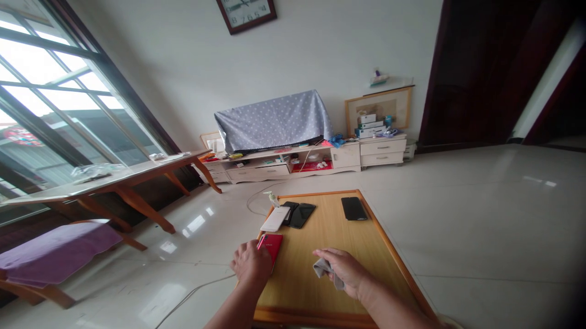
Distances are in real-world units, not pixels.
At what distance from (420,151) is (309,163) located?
5.104ft

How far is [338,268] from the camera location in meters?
0.31

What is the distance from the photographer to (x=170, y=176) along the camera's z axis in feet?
7.35

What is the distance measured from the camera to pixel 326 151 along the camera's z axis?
2.02 m

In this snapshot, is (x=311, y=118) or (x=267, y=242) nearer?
(x=267, y=242)

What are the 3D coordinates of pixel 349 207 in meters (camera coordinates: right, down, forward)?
(0.220, 0.208, 0.588)

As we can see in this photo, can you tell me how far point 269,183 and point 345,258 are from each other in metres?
1.92

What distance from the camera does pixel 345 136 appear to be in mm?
2042

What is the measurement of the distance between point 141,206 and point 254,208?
3.404 feet

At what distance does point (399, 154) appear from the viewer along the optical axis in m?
1.69

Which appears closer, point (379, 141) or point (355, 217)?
point (355, 217)

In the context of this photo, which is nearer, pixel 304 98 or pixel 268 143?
pixel 304 98

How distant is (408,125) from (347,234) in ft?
6.68

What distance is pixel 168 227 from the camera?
1450mm

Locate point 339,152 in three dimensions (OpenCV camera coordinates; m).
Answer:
(0.541, -0.264, 1.742)

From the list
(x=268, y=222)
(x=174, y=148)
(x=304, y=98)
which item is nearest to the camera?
(x=268, y=222)

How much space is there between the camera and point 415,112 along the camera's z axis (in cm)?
174.3

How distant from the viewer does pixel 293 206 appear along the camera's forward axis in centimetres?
68.0

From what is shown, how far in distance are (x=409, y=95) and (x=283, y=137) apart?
1.54 metres

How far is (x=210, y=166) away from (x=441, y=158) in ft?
10.45

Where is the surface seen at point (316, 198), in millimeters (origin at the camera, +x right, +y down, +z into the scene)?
(111, 195, 724)

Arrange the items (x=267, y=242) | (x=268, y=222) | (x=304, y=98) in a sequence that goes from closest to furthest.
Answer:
(x=267, y=242)
(x=268, y=222)
(x=304, y=98)

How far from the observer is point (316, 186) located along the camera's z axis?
1664mm
